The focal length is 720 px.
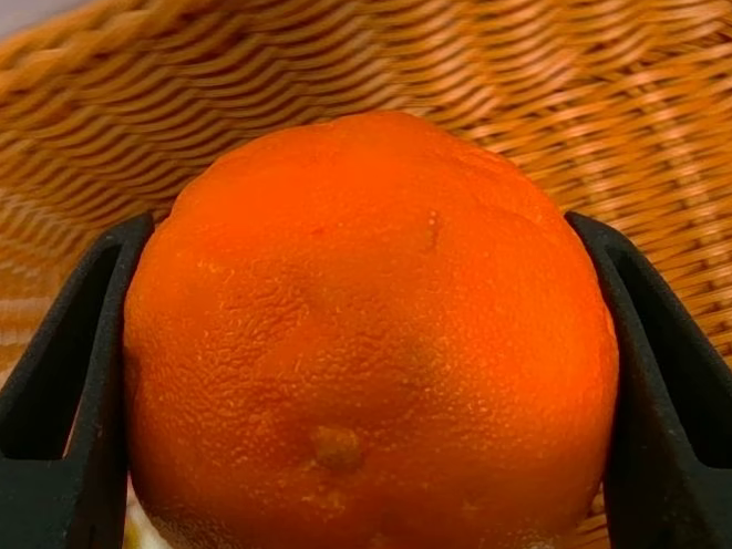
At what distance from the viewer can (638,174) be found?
9.09 inches

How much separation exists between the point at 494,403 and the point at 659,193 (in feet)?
0.56

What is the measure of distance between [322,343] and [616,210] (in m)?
0.17

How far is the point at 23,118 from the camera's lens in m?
0.19

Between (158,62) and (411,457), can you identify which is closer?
(411,457)

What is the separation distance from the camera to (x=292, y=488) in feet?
0.27

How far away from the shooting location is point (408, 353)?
0.262 ft

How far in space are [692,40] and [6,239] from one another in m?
0.22

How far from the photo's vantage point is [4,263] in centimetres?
22.4

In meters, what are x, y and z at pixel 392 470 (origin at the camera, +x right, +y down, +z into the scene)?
(0.003, 0.022, 0.081)

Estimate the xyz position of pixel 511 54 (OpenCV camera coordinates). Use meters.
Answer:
(0.042, -0.064, 0.215)

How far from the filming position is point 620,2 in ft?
0.68

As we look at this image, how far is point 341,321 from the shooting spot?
8.1cm

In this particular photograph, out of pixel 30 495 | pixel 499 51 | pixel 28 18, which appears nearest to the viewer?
pixel 30 495

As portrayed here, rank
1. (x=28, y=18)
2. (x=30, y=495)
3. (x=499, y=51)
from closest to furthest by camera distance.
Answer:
(x=30, y=495) < (x=28, y=18) < (x=499, y=51)

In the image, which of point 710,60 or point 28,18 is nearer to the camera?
point 28,18

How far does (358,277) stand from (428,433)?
19 mm

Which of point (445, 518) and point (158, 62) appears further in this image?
point (158, 62)

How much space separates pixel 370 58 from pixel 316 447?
0.14 metres

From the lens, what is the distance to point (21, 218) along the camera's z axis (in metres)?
0.22

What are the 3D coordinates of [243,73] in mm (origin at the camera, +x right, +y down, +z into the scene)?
(-34, -56, 197)

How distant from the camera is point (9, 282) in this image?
0.23 meters
